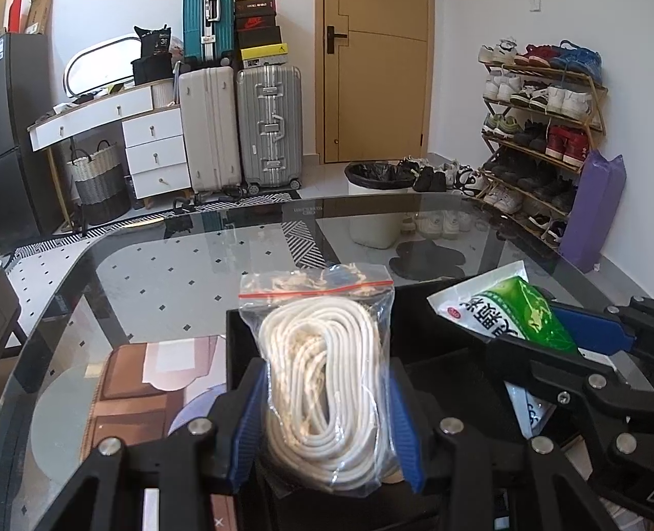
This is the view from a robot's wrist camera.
Estimate the distance from the camera to the point at (369, 303). Answer in mm.
Answer:
142
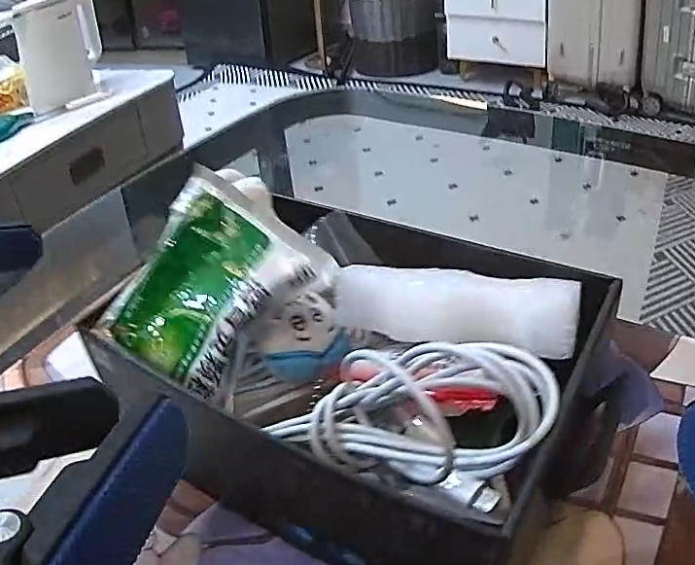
Estimate the distance from the camera to the point at (580, 17). Answer in mm.
Answer:
1583
